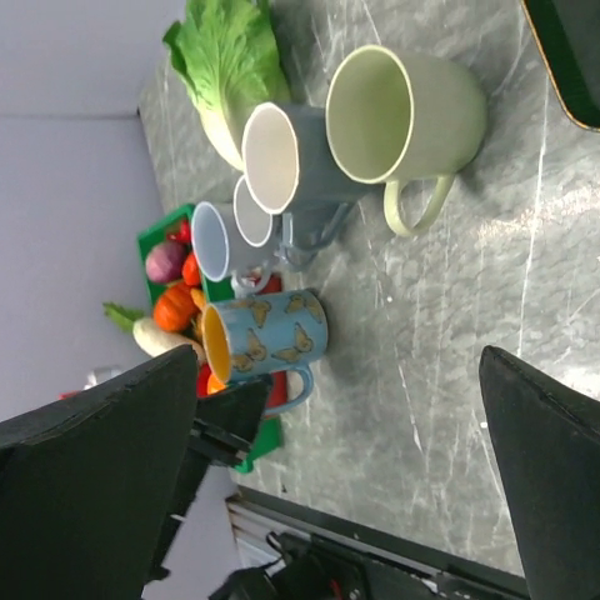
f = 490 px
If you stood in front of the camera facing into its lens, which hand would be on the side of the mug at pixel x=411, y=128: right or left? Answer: left
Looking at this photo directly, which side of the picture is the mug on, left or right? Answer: right
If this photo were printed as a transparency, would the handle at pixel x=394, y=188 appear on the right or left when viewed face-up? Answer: right
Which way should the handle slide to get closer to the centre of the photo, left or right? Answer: left
